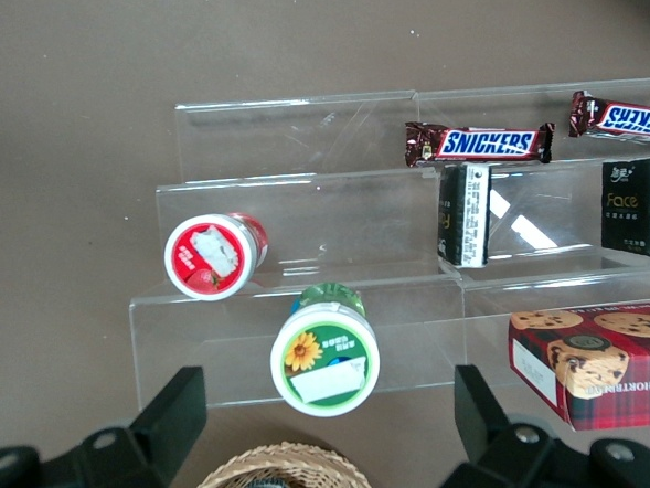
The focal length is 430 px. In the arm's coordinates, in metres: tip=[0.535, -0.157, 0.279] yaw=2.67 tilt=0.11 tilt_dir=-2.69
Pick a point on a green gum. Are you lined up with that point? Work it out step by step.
Green gum: at (326, 356)
Going straight down, the gripper lands at: (332, 326)
Error right in the image ≈ -0.004 m
Error up in the image ≈ -0.014 m
Image right, in the arm's axes = (cos(yaw), sin(yaw)) = (cos(2.67), sin(2.67)) = (-0.891, 0.454)
Image up, in the arm's axes = (-sin(yaw), cos(yaw)) = (-0.454, -0.891)
Move = error right × image right + error up × image up = -0.004 × (-0.891, 0.454) + (-0.014) × (-0.454, -0.891) = (0.010, 0.011) m
Target = tip + move = (0.535, -0.157) + (0.010, 0.011) = (0.545, -0.146) m
Distance to move = √(0.010² + 0.011²) = 0.015 m
Lined up (within 0.02 m)? 0.015 < 0.02, so yes
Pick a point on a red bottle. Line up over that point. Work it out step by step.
Red bottle: at (213, 256)
Going straight down, the gripper lands at: (332, 326)
Error right in the image ≈ -0.074 m
Error up in the image ≈ 0.030 m
Image right, in the arm's axes = (cos(yaw), sin(yaw)) = (cos(2.67), sin(2.67)) = (-0.891, 0.454)
Image up, in the arm's axes = (-sin(yaw), cos(yaw)) = (-0.454, -0.891)
Move = error right × image right + error up × image up = -0.074 × (-0.891, 0.454) + 0.030 × (-0.454, -0.891) = (0.052, -0.060) m
Target = tip + move = (0.535, -0.157) + (0.052, -0.060) = (0.587, -0.217) m
Distance to move = √(0.052² + (-0.060)²) = 0.079 m
Lined up before moving (within 0.02 m)? 0.079 ≥ 0.02, so no
